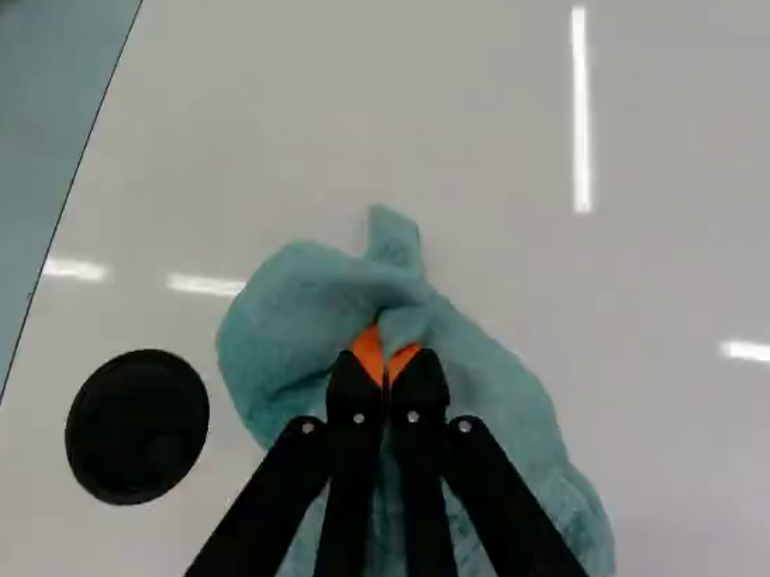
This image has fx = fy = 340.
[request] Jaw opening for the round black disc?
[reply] Something like 0.090m.
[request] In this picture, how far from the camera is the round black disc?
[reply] It's about 0.202m away.
